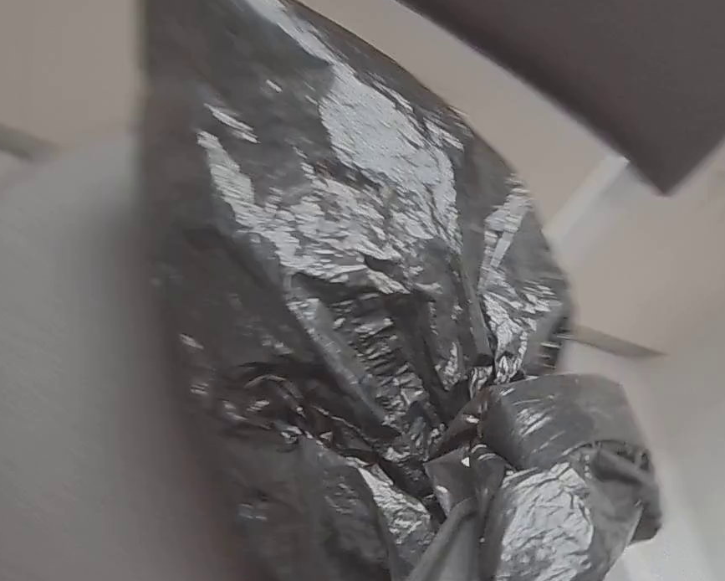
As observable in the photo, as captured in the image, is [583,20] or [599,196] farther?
[599,196]

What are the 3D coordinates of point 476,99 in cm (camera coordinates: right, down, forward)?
(15.5, -28.1, 58.4)

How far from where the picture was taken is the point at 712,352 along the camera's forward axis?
915 millimetres

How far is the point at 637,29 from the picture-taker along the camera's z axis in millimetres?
195

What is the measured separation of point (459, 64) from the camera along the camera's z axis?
55.0 centimetres

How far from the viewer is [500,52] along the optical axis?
237 millimetres

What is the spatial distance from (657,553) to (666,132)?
102.1 cm

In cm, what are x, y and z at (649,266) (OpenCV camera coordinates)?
(61.3, -5.2, 79.7)

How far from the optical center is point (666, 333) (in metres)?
0.973

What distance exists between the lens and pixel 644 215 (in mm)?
699

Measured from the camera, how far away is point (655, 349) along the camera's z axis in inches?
40.32

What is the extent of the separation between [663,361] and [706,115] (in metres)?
1.145

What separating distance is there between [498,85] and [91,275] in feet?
1.825

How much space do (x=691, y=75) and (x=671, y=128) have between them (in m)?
0.036

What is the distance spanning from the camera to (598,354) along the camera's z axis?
42.84 inches

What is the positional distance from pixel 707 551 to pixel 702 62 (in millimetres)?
1175

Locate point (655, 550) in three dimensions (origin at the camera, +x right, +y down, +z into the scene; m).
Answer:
(0.638, 0.627, 0.759)

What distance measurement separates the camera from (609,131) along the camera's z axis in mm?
232
